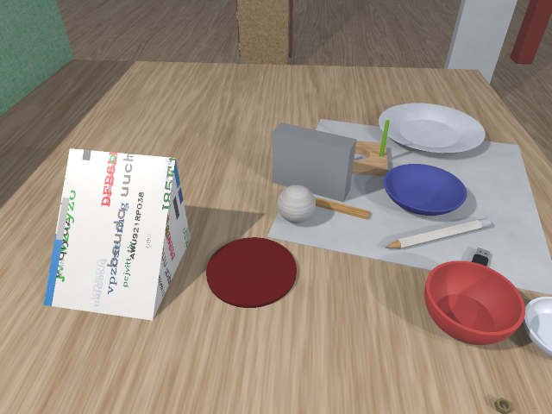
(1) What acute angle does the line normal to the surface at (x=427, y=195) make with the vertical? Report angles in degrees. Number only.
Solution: 0
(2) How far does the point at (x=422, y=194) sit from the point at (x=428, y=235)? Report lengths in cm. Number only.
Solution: 8.1
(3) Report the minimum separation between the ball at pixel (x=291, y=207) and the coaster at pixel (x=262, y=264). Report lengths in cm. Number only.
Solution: 2.9
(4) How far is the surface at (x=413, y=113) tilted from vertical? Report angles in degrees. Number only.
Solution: 67
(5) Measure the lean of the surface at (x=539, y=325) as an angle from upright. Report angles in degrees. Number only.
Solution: 90
